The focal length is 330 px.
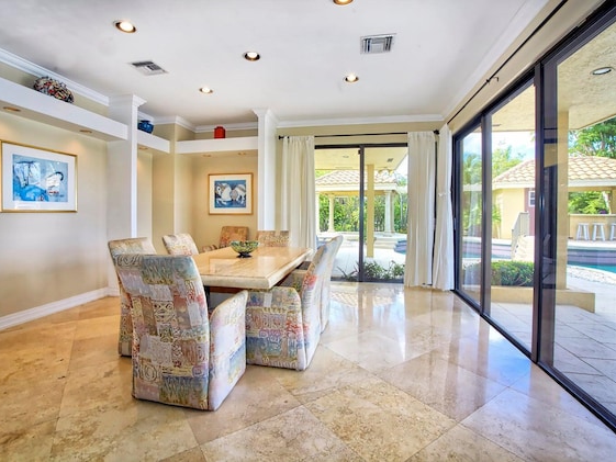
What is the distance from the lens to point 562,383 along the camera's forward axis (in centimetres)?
216

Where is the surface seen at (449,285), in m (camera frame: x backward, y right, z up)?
(-4.63, 1.97, -0.77)

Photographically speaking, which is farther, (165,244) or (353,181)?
(353,181)

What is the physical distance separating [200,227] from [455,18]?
4.50 metres

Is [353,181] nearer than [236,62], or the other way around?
[236,62]

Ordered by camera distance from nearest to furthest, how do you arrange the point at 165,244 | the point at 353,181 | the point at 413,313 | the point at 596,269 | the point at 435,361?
the point at 596,269
the point at 435,361
the point at 165,244
the point at 413,313
the point at 353,181

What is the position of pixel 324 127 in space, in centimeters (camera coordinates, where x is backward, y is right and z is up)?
(-511, 25, 161)

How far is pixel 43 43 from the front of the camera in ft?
9.07

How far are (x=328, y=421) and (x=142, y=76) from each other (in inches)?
145

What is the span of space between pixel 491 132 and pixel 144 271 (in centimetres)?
351

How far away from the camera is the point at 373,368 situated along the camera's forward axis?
2.36 meters

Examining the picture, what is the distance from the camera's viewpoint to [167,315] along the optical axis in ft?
5.56

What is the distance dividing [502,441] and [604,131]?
1760mm

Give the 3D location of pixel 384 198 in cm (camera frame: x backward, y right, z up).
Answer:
(-523, 121, 52)

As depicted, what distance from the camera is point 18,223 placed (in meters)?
3.19

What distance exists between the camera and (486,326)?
3.28 meters

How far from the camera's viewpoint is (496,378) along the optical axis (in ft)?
7.39

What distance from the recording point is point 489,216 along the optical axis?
348 cm

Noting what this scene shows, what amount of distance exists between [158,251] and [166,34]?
3.48 m

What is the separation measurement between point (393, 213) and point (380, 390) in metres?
3.50

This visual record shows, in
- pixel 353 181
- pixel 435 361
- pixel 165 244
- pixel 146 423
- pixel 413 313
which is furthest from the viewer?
pixel 353 181

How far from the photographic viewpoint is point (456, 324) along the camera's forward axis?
3339 mm

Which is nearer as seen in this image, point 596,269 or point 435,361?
point 596,269
